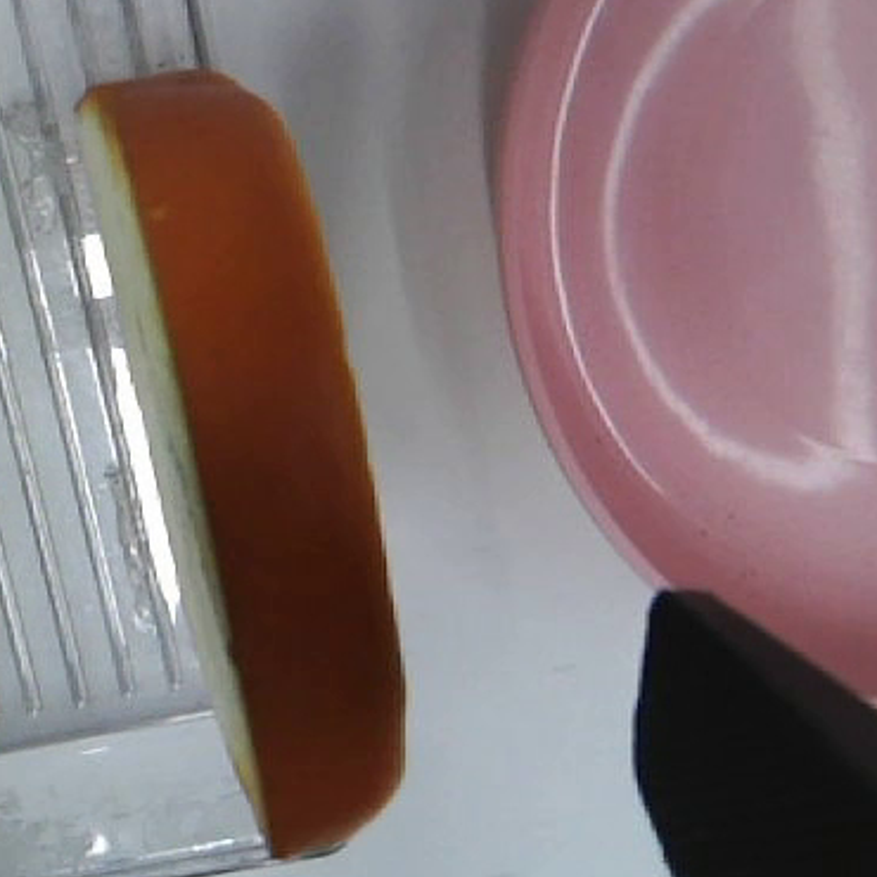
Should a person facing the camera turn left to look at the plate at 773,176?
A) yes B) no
A
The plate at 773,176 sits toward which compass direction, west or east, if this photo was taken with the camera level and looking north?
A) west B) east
B
